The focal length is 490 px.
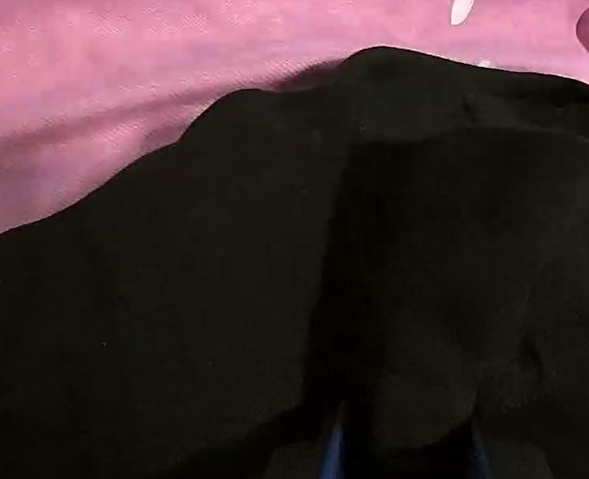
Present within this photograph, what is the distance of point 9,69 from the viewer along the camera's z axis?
0.645 feet

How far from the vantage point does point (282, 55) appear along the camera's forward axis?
22.1 cm

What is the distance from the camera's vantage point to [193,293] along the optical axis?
116 millimetres

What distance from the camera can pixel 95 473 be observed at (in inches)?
3.79

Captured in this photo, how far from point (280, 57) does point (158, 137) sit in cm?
7.3

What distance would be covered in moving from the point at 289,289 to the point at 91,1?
7.92 inches

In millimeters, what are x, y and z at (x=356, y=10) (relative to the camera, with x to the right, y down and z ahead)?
(32, -141, 277)

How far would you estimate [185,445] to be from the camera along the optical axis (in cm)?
10.0

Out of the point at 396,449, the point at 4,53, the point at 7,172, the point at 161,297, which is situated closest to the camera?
the point at 396,449

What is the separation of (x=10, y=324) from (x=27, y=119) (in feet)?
0.333

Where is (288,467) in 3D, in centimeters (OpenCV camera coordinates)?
(-0.2, 4.0, 8.1)

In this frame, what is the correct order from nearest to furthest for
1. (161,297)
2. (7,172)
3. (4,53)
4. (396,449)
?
(396,449) < (161,297) < (7,172) < (4,53)

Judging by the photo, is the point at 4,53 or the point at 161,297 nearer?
the point at 161,297

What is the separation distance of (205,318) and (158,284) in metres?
0.015

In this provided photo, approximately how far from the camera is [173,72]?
206 mm

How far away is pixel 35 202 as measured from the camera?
0.159 metres

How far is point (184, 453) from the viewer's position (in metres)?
0.099

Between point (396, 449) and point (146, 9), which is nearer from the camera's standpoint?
point (396, 449)

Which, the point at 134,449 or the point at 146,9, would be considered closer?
the point at 134,449

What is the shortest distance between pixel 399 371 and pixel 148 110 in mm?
147

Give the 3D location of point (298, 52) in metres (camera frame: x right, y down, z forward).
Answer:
(-0.001, -0.089, 0.223)

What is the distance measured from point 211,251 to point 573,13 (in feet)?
1.380

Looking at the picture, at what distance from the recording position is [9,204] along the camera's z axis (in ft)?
0.514
